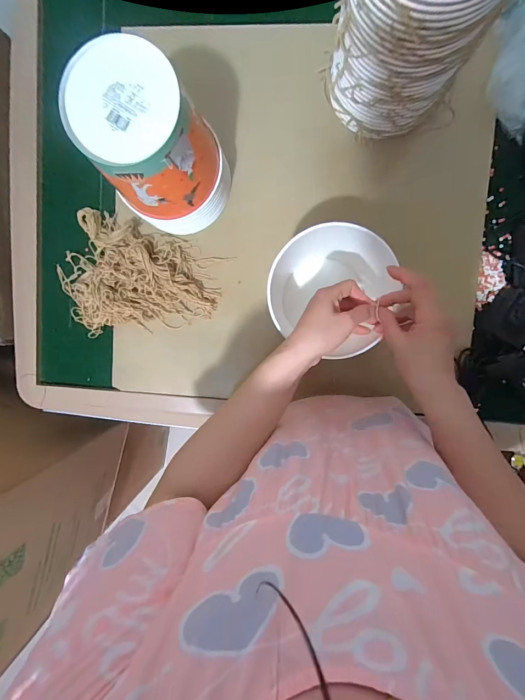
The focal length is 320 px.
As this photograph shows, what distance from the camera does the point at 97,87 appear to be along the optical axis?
1.128ft

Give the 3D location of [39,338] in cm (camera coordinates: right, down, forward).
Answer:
(-40.3, -2.1, 58.3)

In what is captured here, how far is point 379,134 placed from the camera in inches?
19.33

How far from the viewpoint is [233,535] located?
239 millimetres

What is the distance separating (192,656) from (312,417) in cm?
26.8

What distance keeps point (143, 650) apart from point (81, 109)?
1.548 feet

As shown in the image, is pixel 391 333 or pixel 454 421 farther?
pixel 391 333

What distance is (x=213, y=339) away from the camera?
1.805 feet

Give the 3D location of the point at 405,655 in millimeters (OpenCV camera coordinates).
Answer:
(77, 165, 174)

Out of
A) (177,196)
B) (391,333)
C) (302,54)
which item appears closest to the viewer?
(391,333)

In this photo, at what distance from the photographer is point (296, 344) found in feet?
1.142

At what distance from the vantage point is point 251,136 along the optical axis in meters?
0.504

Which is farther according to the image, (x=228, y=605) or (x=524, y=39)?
(x=524, y=39)

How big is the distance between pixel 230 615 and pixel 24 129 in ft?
2.385

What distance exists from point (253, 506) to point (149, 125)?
392 mm

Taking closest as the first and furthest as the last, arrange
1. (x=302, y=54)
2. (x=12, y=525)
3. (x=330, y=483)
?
(x=330, y=483), (x=302, y=54), (x=12, y=525)

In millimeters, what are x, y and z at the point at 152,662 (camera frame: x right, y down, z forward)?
(-58, 166, 171)

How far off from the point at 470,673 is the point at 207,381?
461 millimetres

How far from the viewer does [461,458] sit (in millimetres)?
316

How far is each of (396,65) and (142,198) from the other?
332 millimetres

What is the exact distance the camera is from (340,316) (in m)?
0.343

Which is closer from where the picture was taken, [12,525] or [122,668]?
[122,668]

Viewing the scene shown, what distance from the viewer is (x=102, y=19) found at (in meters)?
0.532
